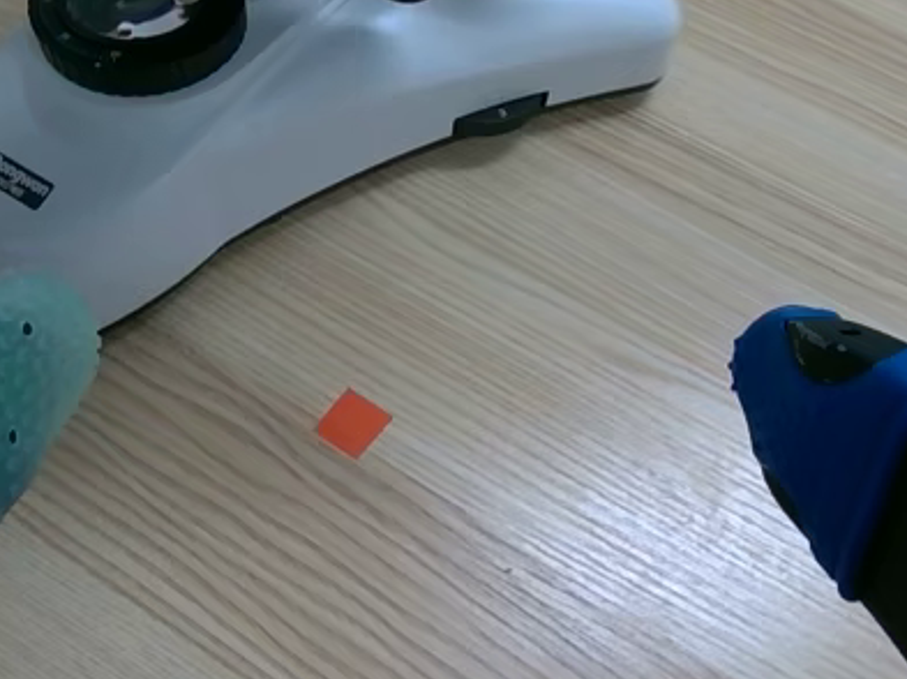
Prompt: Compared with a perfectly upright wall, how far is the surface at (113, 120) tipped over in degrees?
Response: 64

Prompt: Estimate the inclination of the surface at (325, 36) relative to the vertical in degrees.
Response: 59

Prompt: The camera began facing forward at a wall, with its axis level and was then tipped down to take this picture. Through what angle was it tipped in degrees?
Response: 61

